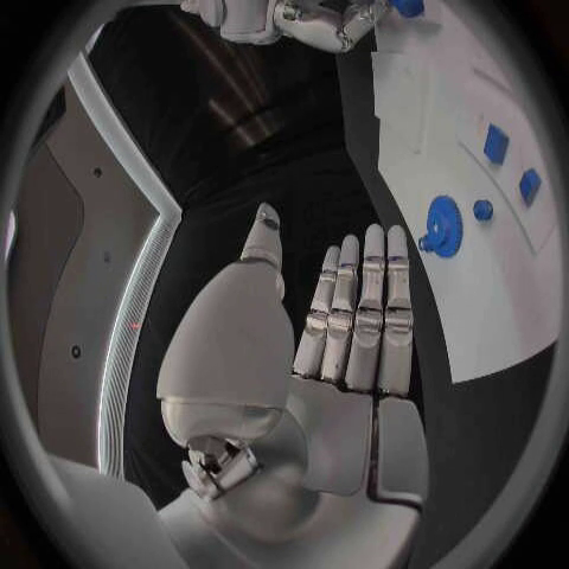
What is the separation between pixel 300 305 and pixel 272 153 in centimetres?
99.1

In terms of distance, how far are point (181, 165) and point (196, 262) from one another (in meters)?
0.806

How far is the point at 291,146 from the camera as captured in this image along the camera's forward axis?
1.049 m

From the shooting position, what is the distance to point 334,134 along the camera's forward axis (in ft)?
3.060

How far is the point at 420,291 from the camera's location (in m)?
0.234

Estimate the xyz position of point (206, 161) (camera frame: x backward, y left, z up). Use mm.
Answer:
(-1165, 701, 873)

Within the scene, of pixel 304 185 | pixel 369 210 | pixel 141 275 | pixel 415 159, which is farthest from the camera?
pixel 141 275

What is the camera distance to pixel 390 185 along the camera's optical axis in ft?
0.894

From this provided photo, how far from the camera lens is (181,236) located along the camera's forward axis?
1385mm

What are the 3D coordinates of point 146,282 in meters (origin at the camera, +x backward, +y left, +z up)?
(-1.273, 1.419, 0.020)

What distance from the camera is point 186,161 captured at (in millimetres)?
1146

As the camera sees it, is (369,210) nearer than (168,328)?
Yes

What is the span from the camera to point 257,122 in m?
0.924

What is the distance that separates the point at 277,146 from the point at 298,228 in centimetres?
62.9

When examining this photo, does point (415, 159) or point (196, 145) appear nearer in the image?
point (415, 159)

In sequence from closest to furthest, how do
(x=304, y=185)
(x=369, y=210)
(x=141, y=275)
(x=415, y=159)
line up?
(x=415, y=159), (x=369, y=210), (x=304, y=185), (x=141, y=275)

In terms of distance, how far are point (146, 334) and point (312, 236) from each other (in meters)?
1.589

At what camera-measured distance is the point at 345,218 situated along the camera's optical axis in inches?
31.48

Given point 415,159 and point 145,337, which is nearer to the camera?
point 415,159

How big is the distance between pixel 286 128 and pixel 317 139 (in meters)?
0.231

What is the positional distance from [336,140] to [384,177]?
0.943 metres

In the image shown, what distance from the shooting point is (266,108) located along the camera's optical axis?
33.19 inches

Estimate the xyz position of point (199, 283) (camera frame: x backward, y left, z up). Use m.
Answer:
(-1.037, 0.608, 0.008)
